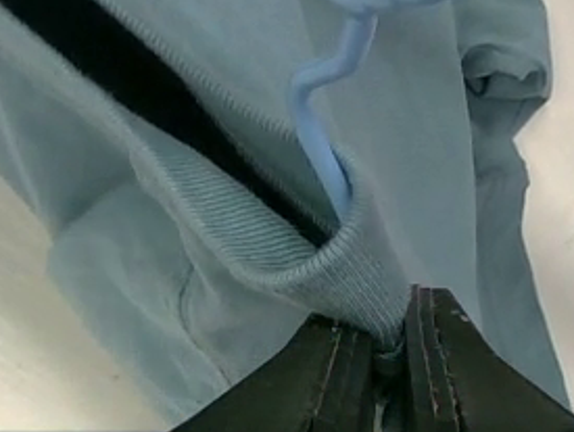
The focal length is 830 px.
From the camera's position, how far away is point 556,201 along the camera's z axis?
38.8 centimetres

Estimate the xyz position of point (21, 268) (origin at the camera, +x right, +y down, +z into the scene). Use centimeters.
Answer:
(-10.4, 2.0, 34.1)

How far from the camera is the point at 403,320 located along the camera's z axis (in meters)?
0.12

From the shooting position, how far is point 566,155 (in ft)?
1.29

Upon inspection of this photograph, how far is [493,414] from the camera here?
83 millimetres

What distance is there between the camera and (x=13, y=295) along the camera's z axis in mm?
339

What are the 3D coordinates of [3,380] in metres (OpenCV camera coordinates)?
(-0.108, 0.063, 0.333)

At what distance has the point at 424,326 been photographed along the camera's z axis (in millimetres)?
115

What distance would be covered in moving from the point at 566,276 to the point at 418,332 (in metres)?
0.30

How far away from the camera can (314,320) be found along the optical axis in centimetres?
12.0

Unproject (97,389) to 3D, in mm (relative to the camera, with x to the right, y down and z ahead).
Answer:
(-74, 68, 339)

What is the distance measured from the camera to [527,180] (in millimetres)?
371

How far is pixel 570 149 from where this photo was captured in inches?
15.51
